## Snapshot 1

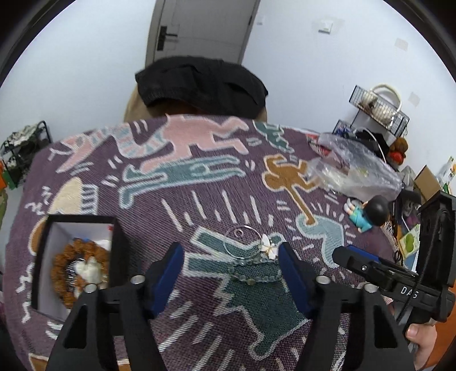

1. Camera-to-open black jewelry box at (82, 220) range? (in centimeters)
It's roughly 14.1 centimeters from the lens.
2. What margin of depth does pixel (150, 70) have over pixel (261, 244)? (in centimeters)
Close to 19.7 centimeters.
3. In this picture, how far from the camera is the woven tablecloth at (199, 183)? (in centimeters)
28.4 centimeters, roughly.
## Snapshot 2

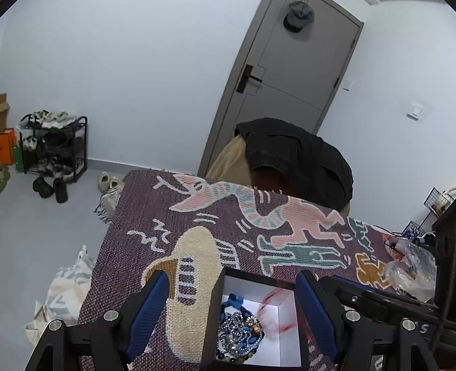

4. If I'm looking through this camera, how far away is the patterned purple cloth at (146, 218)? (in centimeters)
Its depth is about 33.3 centimeters.
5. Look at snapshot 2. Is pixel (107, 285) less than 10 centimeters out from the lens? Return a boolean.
false
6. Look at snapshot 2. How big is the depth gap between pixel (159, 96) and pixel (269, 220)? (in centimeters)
It's 98.3 centimeters deeper.
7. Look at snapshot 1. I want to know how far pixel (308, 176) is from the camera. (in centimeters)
Roughly 34.4 centimeters from the viewpoint.
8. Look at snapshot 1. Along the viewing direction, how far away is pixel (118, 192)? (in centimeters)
Maybe 23.5 centimeters.
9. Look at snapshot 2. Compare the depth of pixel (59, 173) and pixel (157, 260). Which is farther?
pixel (59, 173)
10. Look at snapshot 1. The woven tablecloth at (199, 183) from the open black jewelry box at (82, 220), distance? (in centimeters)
Close to 18.8 centimeters.
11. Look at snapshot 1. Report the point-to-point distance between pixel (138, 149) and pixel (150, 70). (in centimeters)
Somewhere around 35.7 centimeters.
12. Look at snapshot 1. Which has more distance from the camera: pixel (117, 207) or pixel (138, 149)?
Pixel (138, 149), by depth.
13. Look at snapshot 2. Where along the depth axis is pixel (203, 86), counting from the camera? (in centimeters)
The depth is 145.3 centimeters.
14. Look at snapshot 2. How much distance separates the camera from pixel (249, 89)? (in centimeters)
Estimated at 149.7 centimeters.
